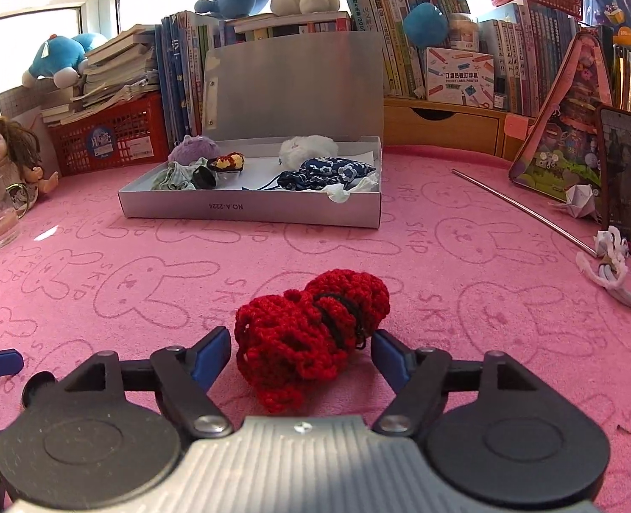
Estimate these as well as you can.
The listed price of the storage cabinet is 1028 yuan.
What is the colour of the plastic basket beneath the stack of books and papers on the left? Red
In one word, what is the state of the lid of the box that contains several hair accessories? Open
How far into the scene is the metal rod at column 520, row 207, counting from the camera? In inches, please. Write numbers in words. twelve inches
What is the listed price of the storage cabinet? 1028 yuan
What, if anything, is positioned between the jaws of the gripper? A red crocheted item with a dark band is between the jaws of the gripper.
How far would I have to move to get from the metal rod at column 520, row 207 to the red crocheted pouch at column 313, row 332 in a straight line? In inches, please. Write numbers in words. thirteen inches
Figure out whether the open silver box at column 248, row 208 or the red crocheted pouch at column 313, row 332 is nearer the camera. the red crocheted pouch
